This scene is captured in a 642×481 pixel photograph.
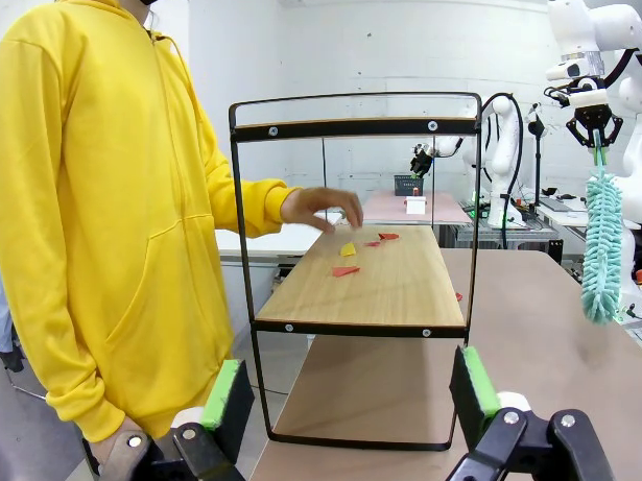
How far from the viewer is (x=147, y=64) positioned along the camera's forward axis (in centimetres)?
46.3

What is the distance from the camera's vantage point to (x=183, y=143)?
556 millimetres

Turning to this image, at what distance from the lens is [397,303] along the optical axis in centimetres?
37.4

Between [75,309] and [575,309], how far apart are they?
866 millimetres

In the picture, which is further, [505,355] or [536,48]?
[536,48]

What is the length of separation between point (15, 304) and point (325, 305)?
1.112ft

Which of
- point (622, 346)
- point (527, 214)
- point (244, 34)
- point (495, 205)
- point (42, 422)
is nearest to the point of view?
point (622, 346)

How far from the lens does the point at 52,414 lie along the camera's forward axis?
1336 millimetres

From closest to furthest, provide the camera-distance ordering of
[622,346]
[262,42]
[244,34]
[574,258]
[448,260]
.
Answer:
[622,346] < [448,260] < [244,34] < [262,42] < [574,258]

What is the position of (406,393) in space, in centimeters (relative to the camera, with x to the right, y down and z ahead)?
(11.5, 20.5, 46.9)

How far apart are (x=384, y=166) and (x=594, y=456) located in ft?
11.78

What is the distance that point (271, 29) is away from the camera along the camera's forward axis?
3.00 metres

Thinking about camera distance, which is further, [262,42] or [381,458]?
[262,42]

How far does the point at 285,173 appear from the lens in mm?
3538

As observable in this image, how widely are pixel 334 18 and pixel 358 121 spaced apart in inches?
139.48

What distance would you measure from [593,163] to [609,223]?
11.669ft

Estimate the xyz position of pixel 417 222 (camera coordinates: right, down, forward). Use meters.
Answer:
(0.478, -0.089, 1.842)

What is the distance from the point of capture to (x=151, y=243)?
459 mm

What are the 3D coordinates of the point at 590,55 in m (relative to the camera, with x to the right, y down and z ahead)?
(0.502, -0.349, 0.516)

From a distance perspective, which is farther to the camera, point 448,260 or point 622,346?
point 448,260

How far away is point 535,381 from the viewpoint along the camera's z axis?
45.7 cm

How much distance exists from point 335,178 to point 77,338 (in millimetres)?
3357

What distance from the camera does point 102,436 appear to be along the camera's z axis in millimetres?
367
